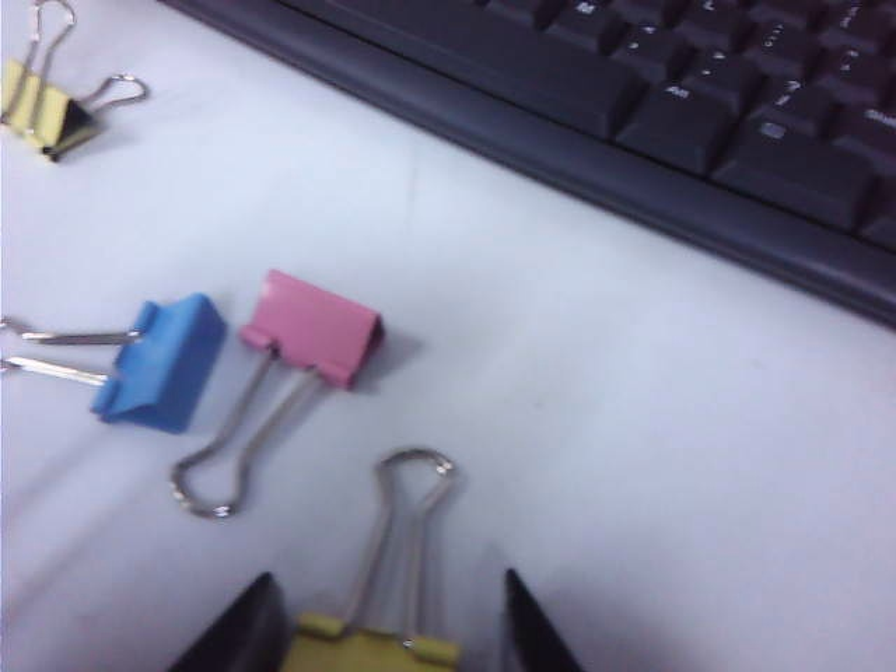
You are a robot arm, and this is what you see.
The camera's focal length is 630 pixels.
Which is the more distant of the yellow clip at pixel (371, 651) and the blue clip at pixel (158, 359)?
blue clip
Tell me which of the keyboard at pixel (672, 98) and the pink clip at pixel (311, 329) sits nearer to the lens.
pink clip
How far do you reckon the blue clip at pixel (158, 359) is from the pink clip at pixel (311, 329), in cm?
2.9
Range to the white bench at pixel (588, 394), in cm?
13.2
